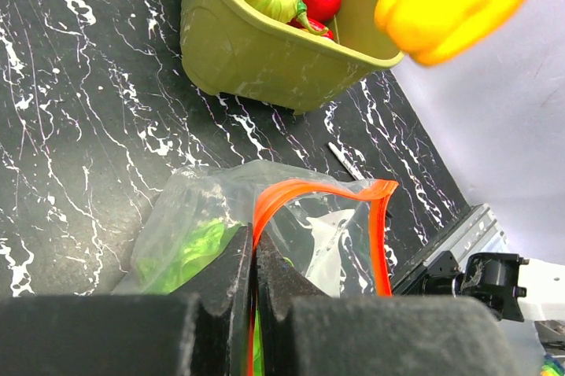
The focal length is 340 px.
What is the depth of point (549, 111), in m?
0.57
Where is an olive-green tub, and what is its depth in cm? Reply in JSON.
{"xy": [256, 59], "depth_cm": 38.5}
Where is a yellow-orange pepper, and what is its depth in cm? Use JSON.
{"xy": [434, 27], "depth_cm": 21.5}
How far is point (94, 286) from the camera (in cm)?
34.1
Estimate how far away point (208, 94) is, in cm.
47.4
